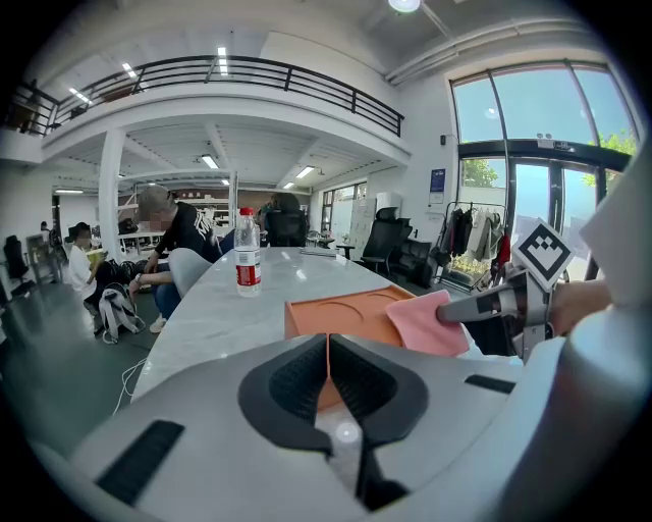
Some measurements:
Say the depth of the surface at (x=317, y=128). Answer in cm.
195.2

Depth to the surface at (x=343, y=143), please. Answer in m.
2.366

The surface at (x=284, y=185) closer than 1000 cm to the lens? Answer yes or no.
Yes.

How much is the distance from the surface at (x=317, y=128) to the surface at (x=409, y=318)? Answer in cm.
275.6

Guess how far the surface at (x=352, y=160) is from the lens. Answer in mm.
3533

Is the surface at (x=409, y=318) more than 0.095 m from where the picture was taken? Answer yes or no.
Yes.

